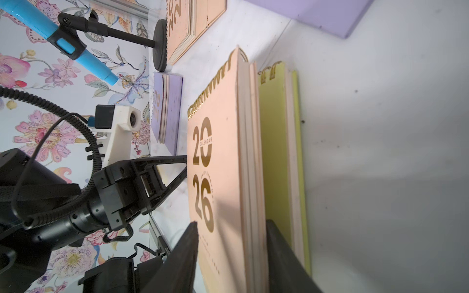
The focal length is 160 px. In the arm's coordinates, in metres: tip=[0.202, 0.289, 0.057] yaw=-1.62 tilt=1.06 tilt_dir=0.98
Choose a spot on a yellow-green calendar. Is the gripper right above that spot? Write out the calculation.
Yellow-green calendar: pixel (275, 131)
Where the gripper would land: (230, 234)
Error right in the image ~ 0.007 m
Error up in the image ~ 0.056 m
Image right, in the arm's axes = (cos(yaw), sin(yaw)) = (cos(-1.62), sin(-1.62)) = (-0.049, -0.999)
Image up, in the arm's axes = (-sin(yaw), cos(yaw)) = (0.999, -0.049)
Move = error right * image right + error up * image up = 0.007 * (-0.049, -0.999) + 0.056 * (0.999, -0.049) = (0.056, -0.010) m
Goal = tip + move = (0.202, 0.289) + (0.056, -0.010) = (0.258, 0.279) m
Distance to move = sqrt(0.056**2 + (-0.010)**2) = 0.057 m
Lined up (within 0.02 m)? 0.057 >= 0.02, so no
